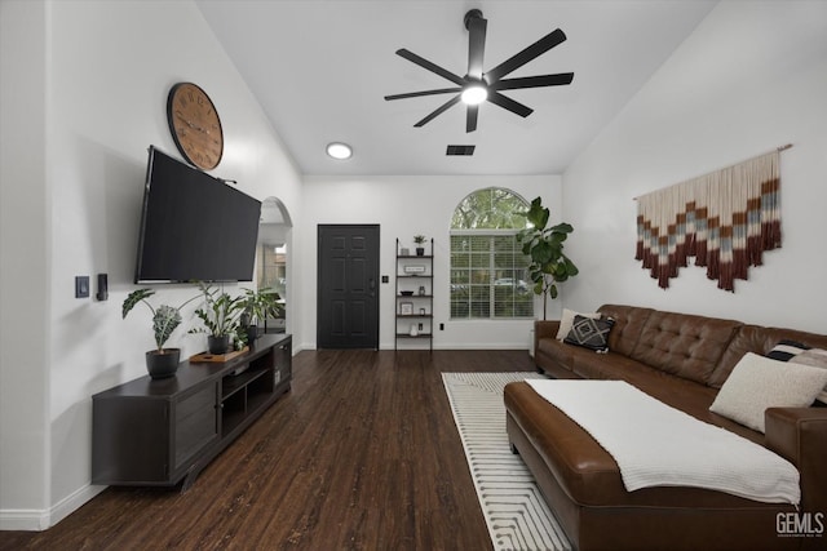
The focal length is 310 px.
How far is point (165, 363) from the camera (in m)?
1.98
